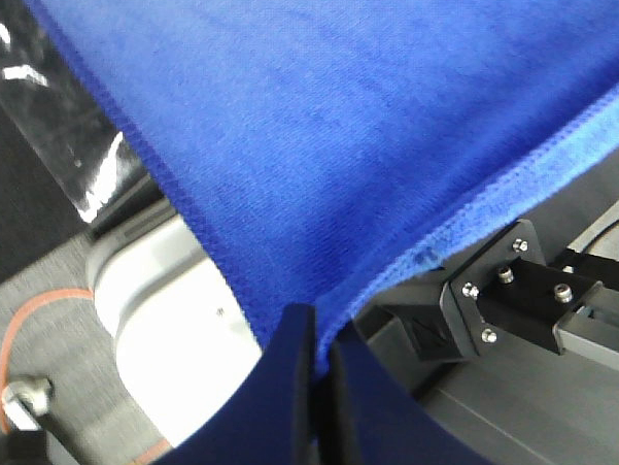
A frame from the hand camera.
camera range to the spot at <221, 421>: 7.4 cm
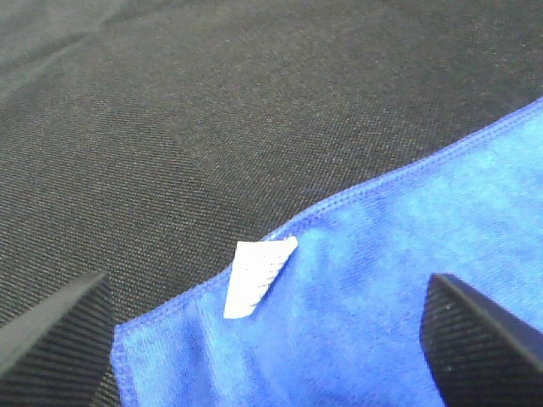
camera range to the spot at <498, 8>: 26.4 cm
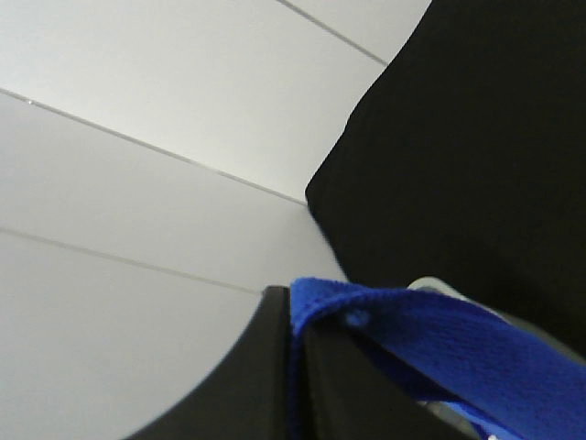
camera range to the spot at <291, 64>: 101.8 cm
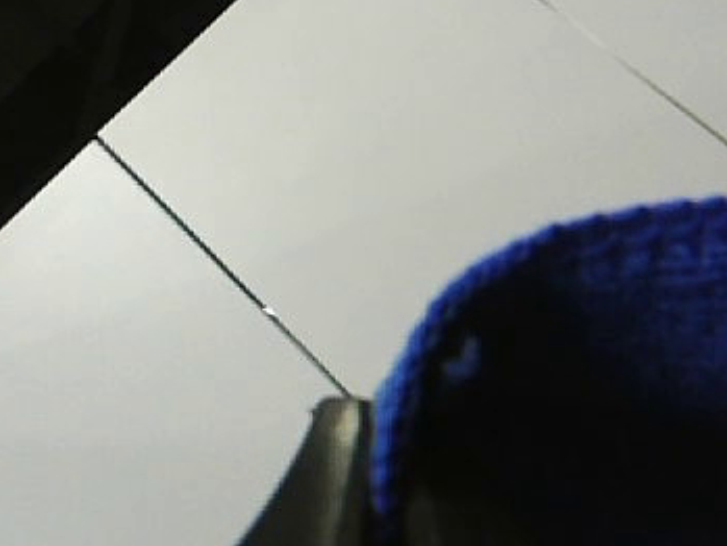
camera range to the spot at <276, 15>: 93.1 cm
